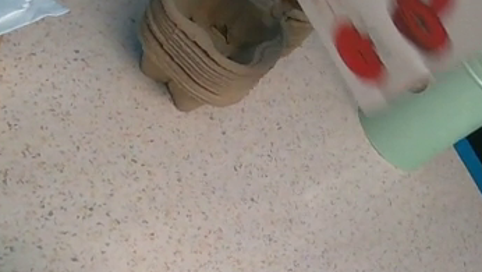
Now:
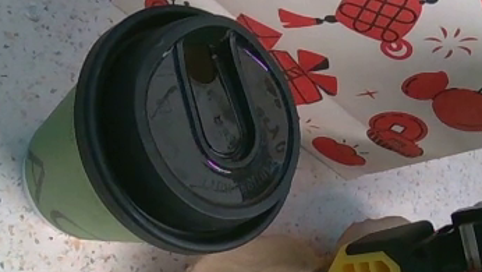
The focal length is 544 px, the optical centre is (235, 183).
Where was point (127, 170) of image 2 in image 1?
out of view
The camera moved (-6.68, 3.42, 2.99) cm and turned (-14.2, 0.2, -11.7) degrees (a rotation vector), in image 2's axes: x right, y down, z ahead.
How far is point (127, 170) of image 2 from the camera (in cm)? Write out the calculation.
Match in image 1: out of view, so can't triangulate
Depth by eye ≈ 16.8 cm
